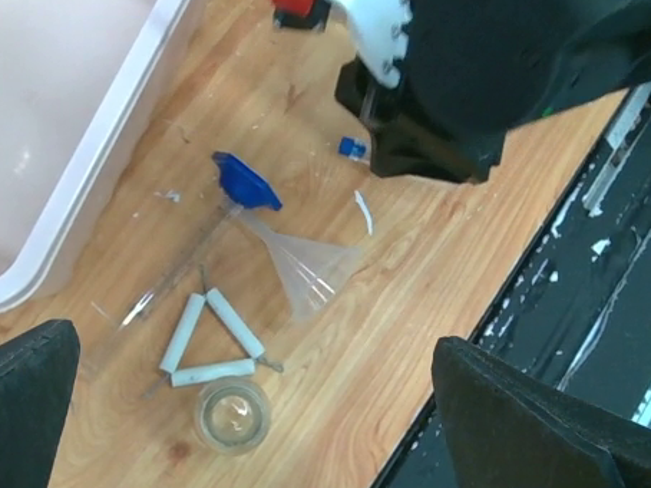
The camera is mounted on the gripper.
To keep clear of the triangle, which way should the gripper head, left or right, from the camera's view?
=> right
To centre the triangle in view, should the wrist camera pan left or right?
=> left
